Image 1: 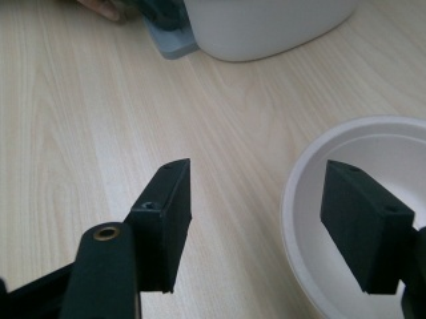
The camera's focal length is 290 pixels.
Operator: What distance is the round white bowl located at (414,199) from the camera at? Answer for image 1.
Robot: 188mm
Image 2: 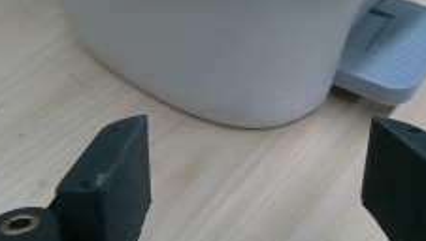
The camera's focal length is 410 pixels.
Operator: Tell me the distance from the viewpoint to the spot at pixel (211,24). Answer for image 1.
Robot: 229mm
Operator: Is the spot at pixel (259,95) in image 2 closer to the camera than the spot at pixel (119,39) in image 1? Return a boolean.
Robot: True
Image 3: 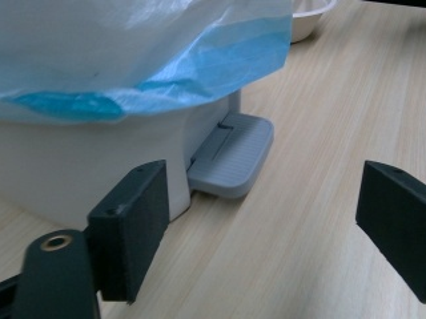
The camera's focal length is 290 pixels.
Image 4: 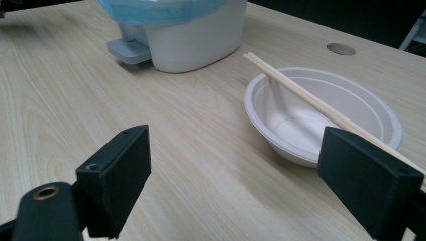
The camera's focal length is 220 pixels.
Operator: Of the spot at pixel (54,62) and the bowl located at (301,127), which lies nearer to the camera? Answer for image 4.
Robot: The bowl located at (301,127)
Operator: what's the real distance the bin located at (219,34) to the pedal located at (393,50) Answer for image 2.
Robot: 89mm
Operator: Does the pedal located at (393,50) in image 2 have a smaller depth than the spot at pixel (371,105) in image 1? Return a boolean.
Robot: True
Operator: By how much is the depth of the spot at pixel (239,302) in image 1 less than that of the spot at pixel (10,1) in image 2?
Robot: 108mm
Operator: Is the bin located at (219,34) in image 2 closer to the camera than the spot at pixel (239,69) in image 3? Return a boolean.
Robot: False
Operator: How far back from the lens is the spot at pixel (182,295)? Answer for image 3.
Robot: 156mm
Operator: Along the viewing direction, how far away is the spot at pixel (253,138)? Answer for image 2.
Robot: 201mm
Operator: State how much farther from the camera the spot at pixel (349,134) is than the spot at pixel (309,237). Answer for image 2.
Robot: 32mm
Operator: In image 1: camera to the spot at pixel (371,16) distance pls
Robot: 273mm
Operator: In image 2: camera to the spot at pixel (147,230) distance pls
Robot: 173mm
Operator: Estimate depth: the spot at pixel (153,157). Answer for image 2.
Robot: 197mm
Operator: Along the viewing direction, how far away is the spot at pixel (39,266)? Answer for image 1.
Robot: 205mm
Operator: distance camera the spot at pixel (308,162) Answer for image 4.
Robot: 169mm
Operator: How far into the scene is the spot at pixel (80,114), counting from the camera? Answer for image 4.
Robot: 243mm
